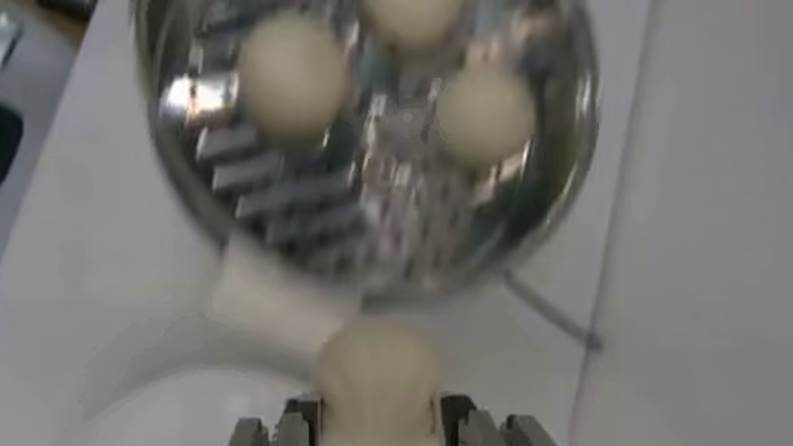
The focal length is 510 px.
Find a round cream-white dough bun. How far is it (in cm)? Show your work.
Pixel: (485, 103)
Edges: (436, 116), (535, 116)
Apparent span = 535 - 436 = 99 px
Actual span ~ 6.8 cm
Depth = focal length * actual span / apparent span = 510 * 6.8 / 99 = 35.0 cm
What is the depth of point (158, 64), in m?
0.331
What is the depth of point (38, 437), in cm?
42.5
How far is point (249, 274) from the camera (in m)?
0.287
